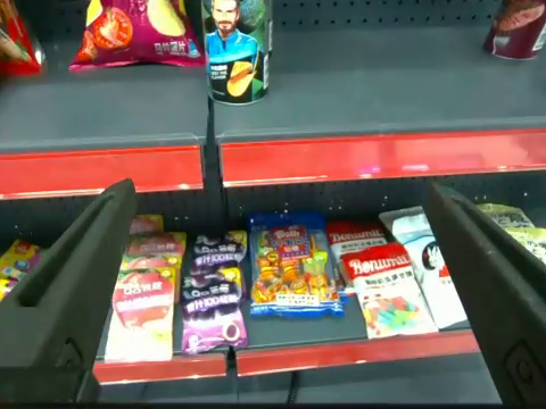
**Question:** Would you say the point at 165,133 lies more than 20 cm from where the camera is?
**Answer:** yes

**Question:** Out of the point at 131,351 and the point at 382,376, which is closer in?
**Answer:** point at 131,351

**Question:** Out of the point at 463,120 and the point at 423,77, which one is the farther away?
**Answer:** point at 423,77

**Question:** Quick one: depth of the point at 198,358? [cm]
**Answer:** 59.6

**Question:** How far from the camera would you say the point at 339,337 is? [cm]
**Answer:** 63.9

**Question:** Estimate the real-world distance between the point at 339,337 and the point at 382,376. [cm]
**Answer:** 48.4

